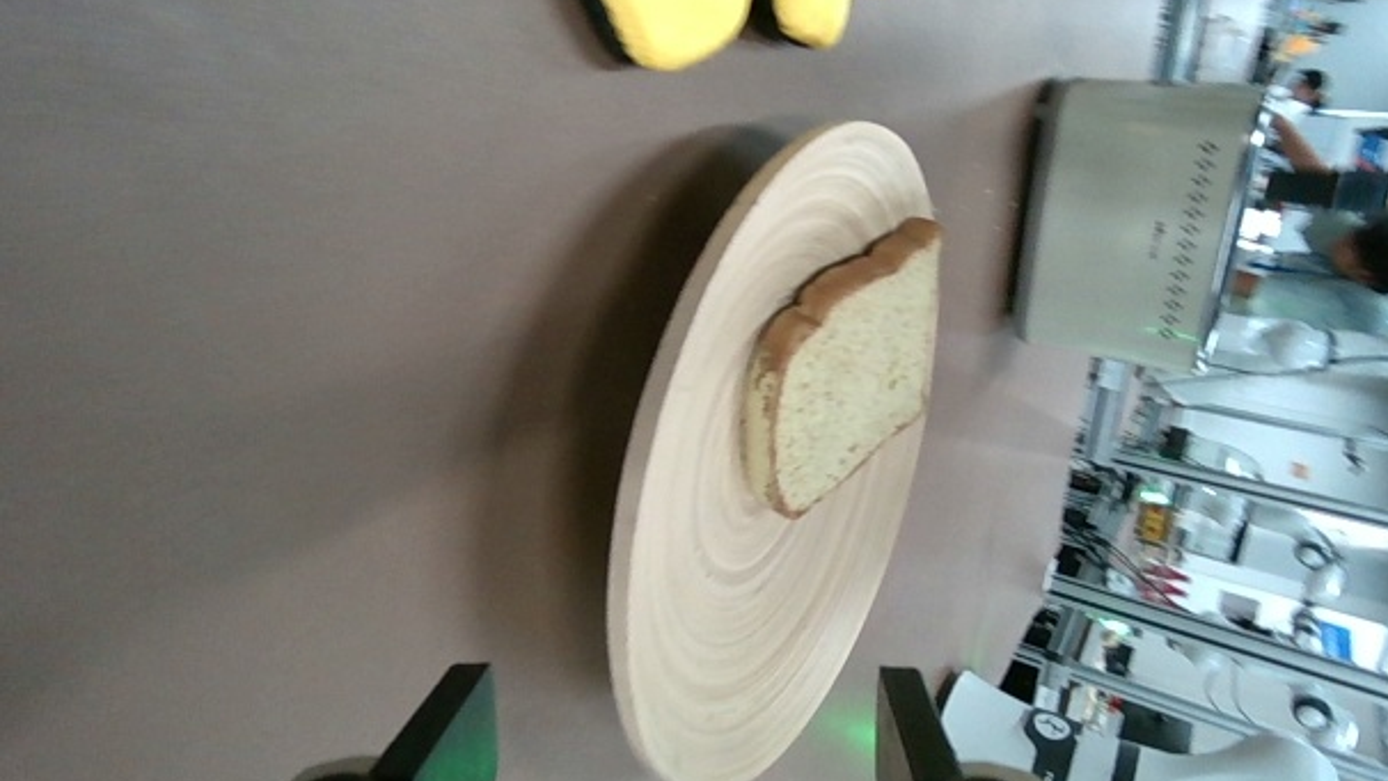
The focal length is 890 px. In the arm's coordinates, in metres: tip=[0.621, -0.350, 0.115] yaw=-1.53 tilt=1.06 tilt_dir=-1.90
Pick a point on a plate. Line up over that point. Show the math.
Plate: pixel (740, 603)
Spot straight below the gripper: (282, 557)
Offset right in the image ≈ 0.196 m
Offset up in the image ≈ -0.135 m
Image right, in the arm's axes = (cos(yaw), sin(yaw)) = (cos(-1.53), sin(-1.53)) = (0.041, -0.999)
Image up, in the arm's axes = (-sin(yaw), cos(yaw)) = (0.999, 0.041)
Move = offset right × image right + offset up × image up = 0.196 × (0.041, -0.999) + (-0.135) × (0.999, 0.041) = (-0.127, -0.201) m
Goal = tip + move = (0.621, -0.350) + (-0.127, -0.201) = (0.494, -0.551) m
Length of the move = √((-0.127)² + (-0.201)²) = 0.238 m
Lined up already (within 0.02 m)? 0.238 ≥ 0.02, so no
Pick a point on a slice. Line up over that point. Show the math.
Slice: pixel (837, 385)
Spot straight below the gripper: (282, 557)
Offset right in the image ≈ 0.246 m
Offset up in the image ≈ -0.036 m, after correcting for the viewing angle (in raw pixels, the point is above the landing spot)
Image right, in the arm's axes = (cos(yaw), sin(yaw)) = (cos(-1.53), sin(-1.53)) = (0.041, -0.999)
Image up, in the arm's axes = (-sin(yaw), cos(yaw)) = (0.999, 0.041)
Move = offset right × image right + offset up × image up = 0.246 × (0.041, -0.999) + (-0.036) × (0.999, 0.041) = (-0.026, -0.247) m
Goal = tip + move = (0.621, -0.350) + (-0.026, -0.247) = (0.595, -0.597) m
Length of the move = √((-0.026)² + (-0.247)²) = 0.248 m
Lined up already (within 0.02 m)? 0.248 ≥ 0.02, so no
